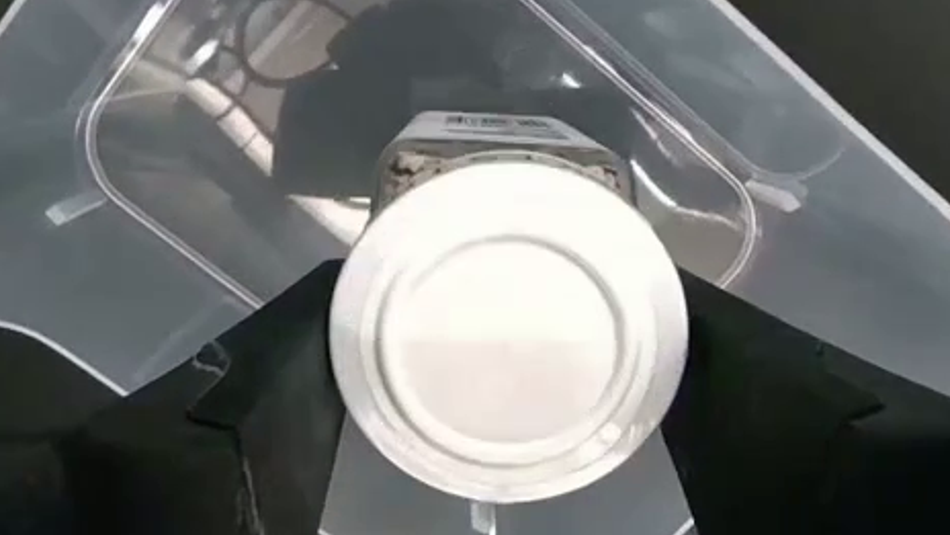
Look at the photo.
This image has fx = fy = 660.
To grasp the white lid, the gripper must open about forty-four millimetres.
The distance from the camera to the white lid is eighty-two millimetres.
